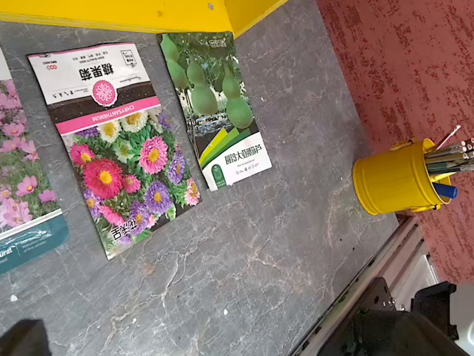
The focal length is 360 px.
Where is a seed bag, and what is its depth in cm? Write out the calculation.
Location: (138, 188)
Edge pixels: (83, 48), (155, 228)
Size in the image = √((155 - 83)² + (228 - 48)²) = 194 px
True size ≈ 17.0 cm
Distance from the camera = focal length · true size / size in the image = 360 · 17.0 / 194 = 31.5 cm
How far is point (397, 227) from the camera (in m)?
0.683
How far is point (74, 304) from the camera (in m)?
0.274
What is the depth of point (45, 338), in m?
0.098
